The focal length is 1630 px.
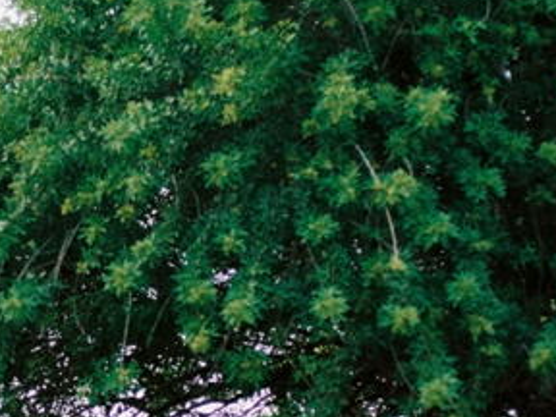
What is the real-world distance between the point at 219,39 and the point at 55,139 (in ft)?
4.94

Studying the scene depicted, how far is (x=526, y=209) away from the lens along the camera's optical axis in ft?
41.0

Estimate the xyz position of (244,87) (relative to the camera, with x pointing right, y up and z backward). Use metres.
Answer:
(-0.24, 0.84, -11.42)

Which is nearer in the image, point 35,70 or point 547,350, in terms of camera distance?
point 547,350

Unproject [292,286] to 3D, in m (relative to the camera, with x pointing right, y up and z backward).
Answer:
(0.10, -0.55, -11.45)

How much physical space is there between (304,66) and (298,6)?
1.82ft

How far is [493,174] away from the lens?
11.3 m

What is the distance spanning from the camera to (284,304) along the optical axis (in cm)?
1158

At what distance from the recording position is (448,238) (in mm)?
11600

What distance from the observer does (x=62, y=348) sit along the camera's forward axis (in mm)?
13235

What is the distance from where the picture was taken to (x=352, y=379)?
43.4 feet

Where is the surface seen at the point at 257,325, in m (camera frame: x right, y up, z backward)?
(-0.15, -0.88, -12.36)

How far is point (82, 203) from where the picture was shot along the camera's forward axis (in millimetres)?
12055

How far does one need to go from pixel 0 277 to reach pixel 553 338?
415cm

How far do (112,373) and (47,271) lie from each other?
1.28m

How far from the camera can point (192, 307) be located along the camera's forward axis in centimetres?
1177

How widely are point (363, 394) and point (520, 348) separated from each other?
2.52 meters

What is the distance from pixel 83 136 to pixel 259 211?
4.83 ft

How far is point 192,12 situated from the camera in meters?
11.5
